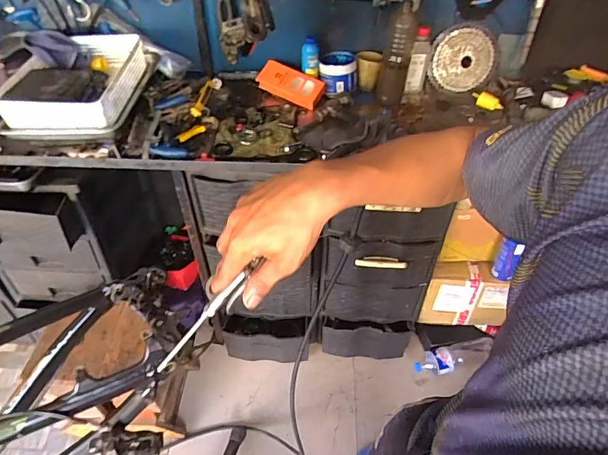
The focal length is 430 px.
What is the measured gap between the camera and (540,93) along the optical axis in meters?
1.077

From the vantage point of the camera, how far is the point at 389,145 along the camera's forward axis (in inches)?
17.93

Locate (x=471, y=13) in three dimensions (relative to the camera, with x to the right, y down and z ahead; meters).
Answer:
(0.425, -0.542, 1.080)

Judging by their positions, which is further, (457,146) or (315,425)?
(315,425)

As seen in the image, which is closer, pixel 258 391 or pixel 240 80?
pixel 240 80

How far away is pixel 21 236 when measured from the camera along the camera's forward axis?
1120 millimetres

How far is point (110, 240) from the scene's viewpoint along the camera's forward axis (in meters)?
1.555

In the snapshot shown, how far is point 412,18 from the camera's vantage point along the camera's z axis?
101.5 centimetres

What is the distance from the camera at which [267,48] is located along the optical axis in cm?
119.2

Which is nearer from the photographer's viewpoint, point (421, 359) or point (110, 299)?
point (110, 299)

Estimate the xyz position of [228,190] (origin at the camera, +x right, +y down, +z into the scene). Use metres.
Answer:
(-0.185, -0.091, 1.043)

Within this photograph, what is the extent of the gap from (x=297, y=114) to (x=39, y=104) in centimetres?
60.0

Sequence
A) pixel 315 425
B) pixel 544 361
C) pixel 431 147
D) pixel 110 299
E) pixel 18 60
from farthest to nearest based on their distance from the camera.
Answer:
pixel 315 425 → pixel 18 60 → pixel 110 299 → pixel 431 147 → pixel 544 361

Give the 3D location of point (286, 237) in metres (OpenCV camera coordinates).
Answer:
(-0.016, 0.009, 0.393)

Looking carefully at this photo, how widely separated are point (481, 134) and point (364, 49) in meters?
0.827

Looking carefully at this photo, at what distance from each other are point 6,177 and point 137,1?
0.561 meters

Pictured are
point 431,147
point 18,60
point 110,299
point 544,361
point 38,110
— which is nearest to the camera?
point 544,361

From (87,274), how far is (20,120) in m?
0.523

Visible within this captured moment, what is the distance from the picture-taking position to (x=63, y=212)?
1.069m

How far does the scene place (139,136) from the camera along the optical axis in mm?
1008

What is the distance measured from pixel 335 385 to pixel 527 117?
101.7 centimetres

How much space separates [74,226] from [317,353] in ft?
2.967

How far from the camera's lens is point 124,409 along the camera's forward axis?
19.22 inches
